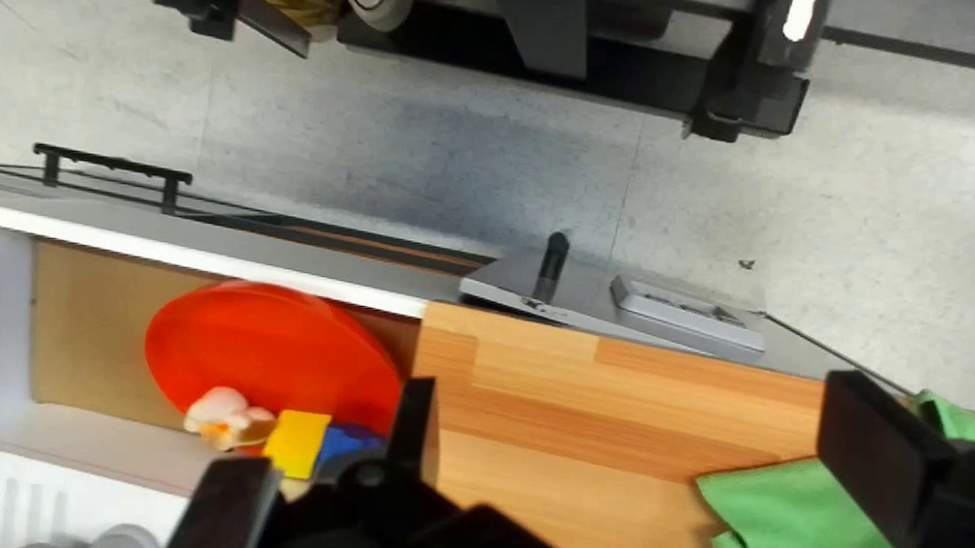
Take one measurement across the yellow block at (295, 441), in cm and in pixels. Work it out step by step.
Physical size ~ 4.0 cm
Edge pixels: (272, 432), (320, 451)
Apparent size = sqrt((320 - 272)**2 + (451 - 432)**2) = 52 px
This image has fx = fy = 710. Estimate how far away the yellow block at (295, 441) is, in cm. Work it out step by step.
Distance from the camera = focal length * physical size / apparent size = 710 * 4.0 / 52 = 54.6 cm
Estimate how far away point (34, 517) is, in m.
0.500
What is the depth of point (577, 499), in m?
0.435
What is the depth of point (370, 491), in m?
0.114
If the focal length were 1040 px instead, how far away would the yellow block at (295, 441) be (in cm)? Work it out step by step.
Distance from the camera = focal length * physical size / apparent size = 1040 * 4.0 / 52 = 80.0 cm
